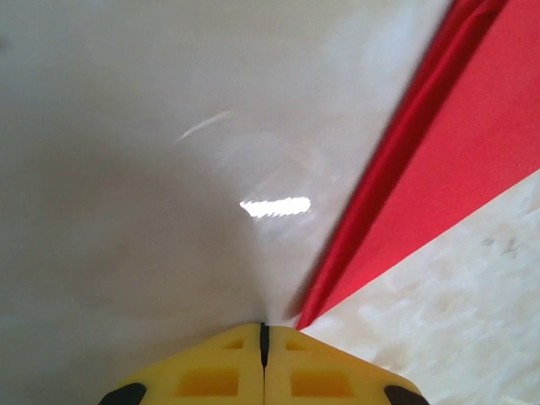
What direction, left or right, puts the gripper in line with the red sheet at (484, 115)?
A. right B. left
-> A
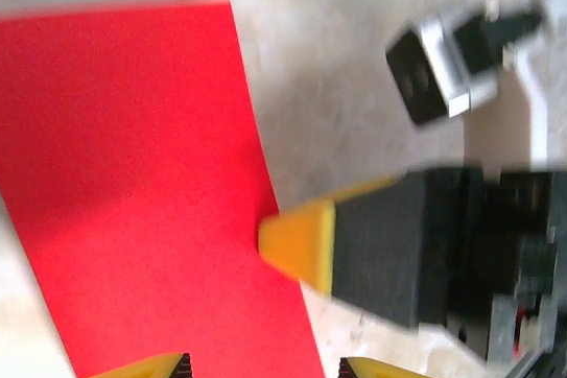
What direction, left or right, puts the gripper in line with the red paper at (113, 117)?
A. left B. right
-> A
